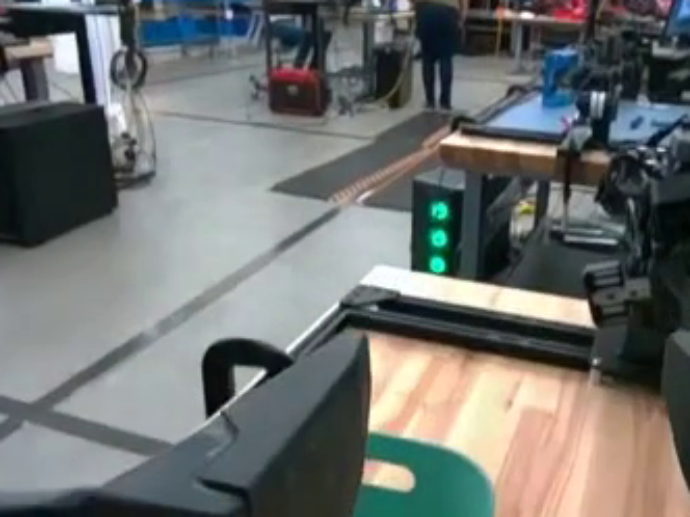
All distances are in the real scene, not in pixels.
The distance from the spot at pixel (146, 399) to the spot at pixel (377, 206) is 1.81 m.
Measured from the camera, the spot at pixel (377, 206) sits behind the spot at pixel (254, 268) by 0.61 m.
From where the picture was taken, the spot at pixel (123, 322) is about 2.70 m away.
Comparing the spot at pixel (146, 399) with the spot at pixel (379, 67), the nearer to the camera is the spot at pixel (146, 399).
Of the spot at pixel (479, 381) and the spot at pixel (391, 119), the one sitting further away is the spot at pixel (391, 119).
